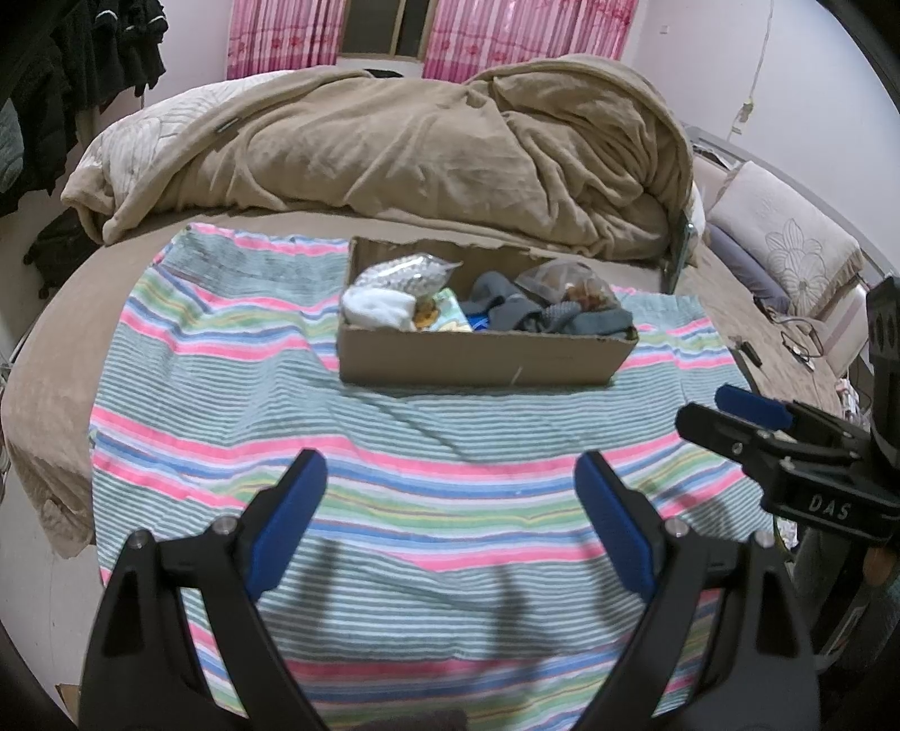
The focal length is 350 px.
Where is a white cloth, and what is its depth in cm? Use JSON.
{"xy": [374, 308], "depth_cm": 22.2}
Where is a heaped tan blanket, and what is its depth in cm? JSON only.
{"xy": [421, 145], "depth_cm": 46.3}
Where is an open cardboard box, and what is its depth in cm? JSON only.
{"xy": [478, 358], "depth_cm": 25.7}
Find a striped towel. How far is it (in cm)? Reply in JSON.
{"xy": [394, 450], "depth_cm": 24.1}
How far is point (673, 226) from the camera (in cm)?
62.6
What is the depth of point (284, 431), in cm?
22.1
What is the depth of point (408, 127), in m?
0.456
